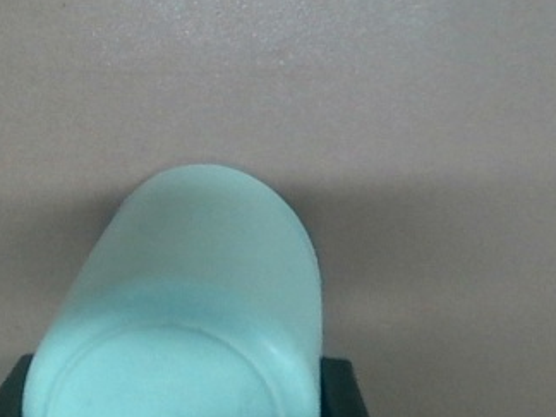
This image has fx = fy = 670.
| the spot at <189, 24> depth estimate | 19.2 cm |
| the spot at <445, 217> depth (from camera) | 20.1 cm |
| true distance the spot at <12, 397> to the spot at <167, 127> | 9.0 cm |
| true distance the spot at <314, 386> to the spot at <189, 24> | 11.2 cm |
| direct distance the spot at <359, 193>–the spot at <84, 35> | 9.5 cm |
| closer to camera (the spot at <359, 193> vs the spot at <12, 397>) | The spot at <12, 397> |
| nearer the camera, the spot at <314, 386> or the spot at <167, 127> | The spot at <314, 386> |
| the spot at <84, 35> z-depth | 19.2 cm |
